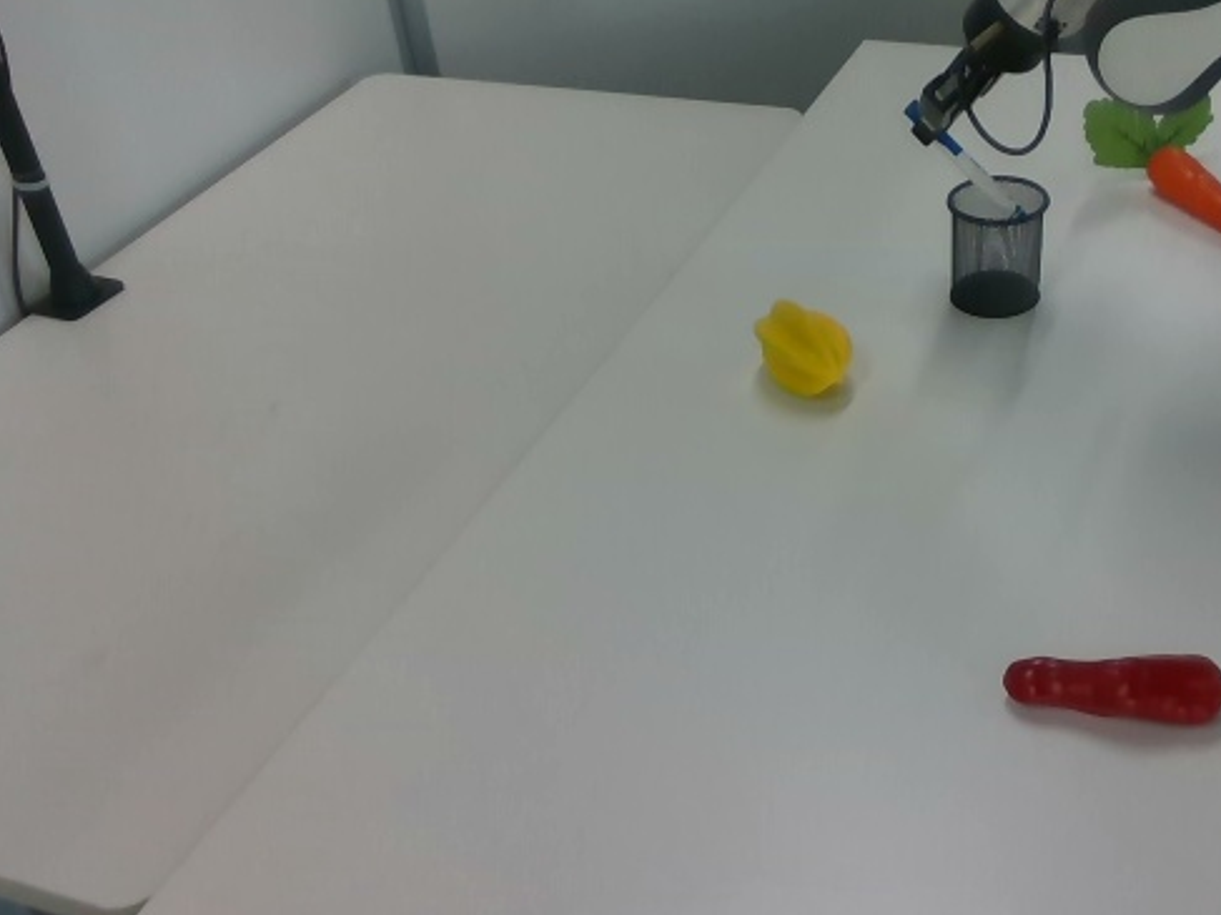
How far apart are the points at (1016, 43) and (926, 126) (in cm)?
14.2
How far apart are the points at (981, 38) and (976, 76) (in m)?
0.034
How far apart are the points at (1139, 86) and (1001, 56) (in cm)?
18.4
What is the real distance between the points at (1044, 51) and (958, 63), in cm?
7.0
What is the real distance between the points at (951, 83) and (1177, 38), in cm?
25.0
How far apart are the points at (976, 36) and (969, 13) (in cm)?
2.2
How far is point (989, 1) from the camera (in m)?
1.201
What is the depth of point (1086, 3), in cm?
115.7
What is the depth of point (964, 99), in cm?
128.7
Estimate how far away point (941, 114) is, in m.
1.263
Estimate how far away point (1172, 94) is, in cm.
106.0
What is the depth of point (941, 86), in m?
1.246
